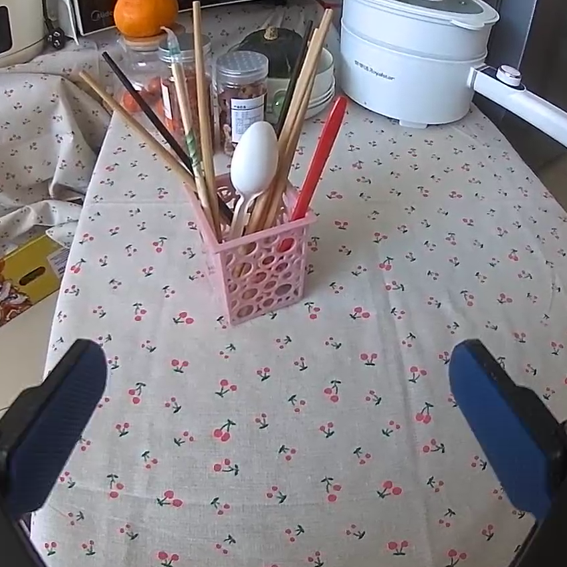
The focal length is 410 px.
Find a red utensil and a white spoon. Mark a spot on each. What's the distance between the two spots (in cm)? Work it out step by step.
Red utensil: at (319, 159), depth ≈ 24.9 cm
White spoon: at (252, 161), depth ≈ 25.1 cm
Offset in the image plane ≈ 4.1 cm
Depth offset = 25.1 − 24.9 = 0.2 cm
Total distance = √(offset in the image plane² + depth offset²) = √(4.1² + 0.2²) = 4.1 cm
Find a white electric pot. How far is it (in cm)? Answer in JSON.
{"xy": [410, 57], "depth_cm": 45.1}
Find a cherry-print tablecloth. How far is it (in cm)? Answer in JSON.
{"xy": [326, 442], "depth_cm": 25.0}
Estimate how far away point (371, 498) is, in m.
0.22
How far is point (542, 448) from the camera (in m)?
0.06
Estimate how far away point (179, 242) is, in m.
0.38
